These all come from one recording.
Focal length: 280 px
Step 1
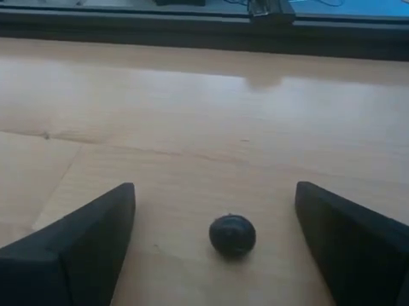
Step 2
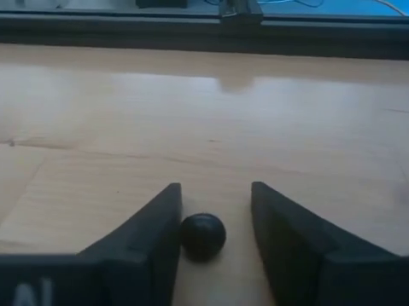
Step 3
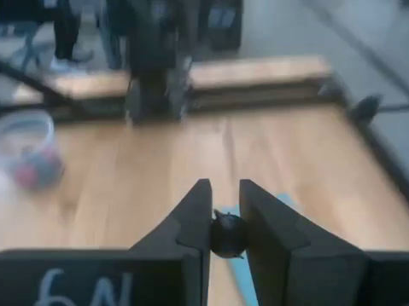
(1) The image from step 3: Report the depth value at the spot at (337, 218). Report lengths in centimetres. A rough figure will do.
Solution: 39 cm
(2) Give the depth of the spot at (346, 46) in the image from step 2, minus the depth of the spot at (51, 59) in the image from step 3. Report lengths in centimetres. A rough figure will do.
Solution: -207 cm
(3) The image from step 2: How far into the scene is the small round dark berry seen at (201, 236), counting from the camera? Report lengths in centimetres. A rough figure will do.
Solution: 8 cm
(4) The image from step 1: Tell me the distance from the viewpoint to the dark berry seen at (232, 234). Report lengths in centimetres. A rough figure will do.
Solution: 9 cm
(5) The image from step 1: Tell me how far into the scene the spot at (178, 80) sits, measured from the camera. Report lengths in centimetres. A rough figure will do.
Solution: 17 cm
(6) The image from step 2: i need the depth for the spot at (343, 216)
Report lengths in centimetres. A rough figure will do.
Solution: 10 cm
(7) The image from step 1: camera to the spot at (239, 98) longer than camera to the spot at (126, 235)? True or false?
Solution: true
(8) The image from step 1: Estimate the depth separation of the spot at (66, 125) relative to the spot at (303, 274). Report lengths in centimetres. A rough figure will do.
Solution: 4 cm
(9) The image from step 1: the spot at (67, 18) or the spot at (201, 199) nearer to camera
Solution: the spot at (201, 199)
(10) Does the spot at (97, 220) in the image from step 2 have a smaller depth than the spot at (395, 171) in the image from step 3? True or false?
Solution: true
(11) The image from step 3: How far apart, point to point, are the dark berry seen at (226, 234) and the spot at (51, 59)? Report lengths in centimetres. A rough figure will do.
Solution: 263 cm
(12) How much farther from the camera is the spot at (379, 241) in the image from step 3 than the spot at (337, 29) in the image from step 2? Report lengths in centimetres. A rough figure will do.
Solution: 19 cm
